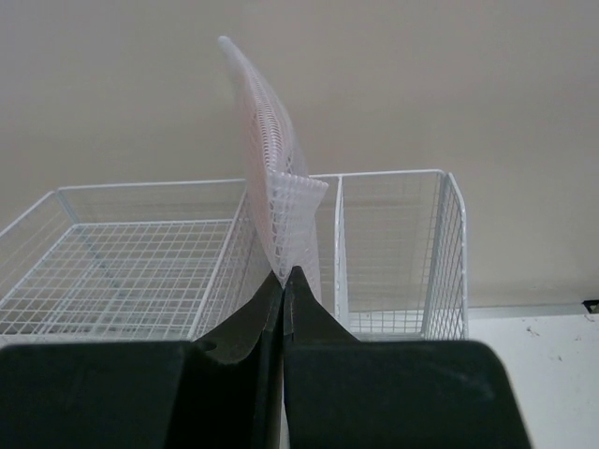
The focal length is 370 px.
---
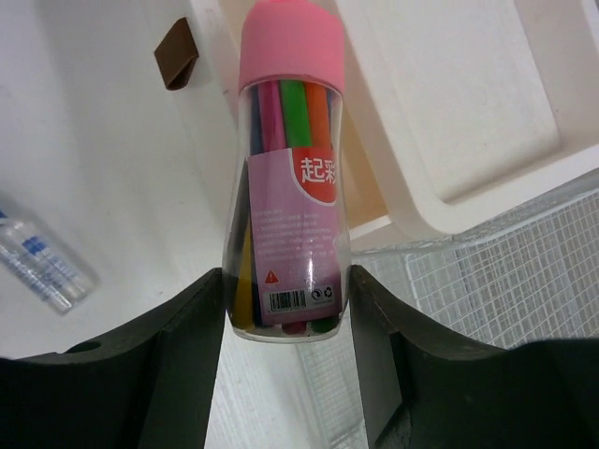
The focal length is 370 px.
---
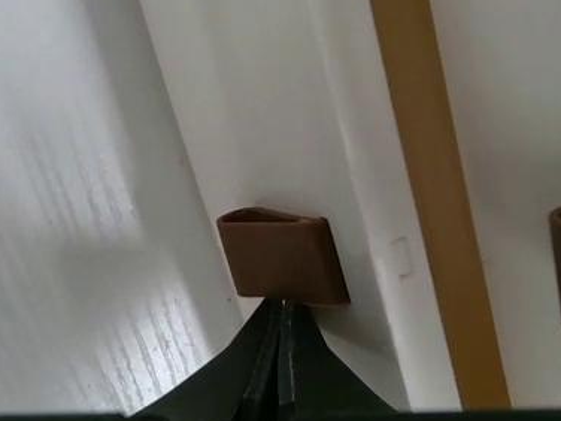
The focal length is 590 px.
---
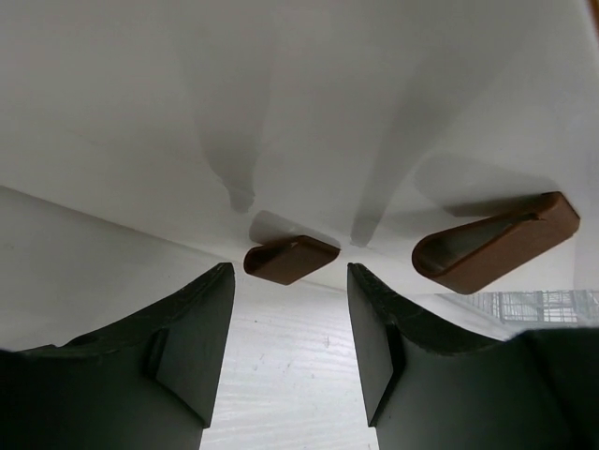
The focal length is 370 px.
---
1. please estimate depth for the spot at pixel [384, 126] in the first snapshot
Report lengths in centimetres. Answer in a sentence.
From the lens, the spot at pixel [384, 126] in the first snapshot is about 35.1 centimetres away.
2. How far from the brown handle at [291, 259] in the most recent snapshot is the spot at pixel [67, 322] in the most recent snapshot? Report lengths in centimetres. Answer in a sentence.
Measured in 3D, the distance from the spot at pixel [67, 322] in the most recent snapshot to the brown handle at [291, 259] in the most recent snapshot is 8.6 centimetres.
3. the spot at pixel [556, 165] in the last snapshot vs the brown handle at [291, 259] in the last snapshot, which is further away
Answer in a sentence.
Between the spot at pixel [556, 165] in the last snapshot and the brown handle at [291, 259] in the last snapshot, the one lying at greater depth is the brown handle at [291, 259] in the last snapshot.
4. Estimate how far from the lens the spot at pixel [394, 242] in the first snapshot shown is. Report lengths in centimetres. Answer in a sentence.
Looking through the camera, the spot at pixel [394, 242] in the first snapshot shown is about 42.3 centimetres away.
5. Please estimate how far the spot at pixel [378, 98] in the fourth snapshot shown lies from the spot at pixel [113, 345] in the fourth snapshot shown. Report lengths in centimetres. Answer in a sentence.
As the crow flies, the spot at pixel [378, 98] in the fourth snapshot shown to the spot at pixel [113, 345] in the fourth snapshot shown is 6.3 centimetres.
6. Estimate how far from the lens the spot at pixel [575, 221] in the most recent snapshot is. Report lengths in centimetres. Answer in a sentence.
The spot at pixel [575, 221] in the most recent snapshot appears at a camera distance of 8.4 centimetres.
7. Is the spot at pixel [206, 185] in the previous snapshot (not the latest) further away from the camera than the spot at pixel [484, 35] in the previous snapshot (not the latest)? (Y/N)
Y
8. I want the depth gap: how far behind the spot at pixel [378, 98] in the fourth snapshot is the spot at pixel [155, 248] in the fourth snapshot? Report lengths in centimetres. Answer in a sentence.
How much farther the spot at pixel [155, 248] in the fourth snapshot is than the spot at pixel [378, 98] in the fourth snapshot from the camera: 10.5 centimetres.
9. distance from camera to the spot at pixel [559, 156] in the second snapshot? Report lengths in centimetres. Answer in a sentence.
Looking through the camera, the spot at pixel [559, 156] in the second snapshot is about 24.7 centimetres away.
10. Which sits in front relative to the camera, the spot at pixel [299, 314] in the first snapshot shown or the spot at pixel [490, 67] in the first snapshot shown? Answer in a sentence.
Measured from the camera, the closer of the spot at pixel [299, 314] in the first snapshot shown and the spot at pixel [490, 67] in the first snapshot shown is the spot at pixel [299, 314] in the first snapshot shown.
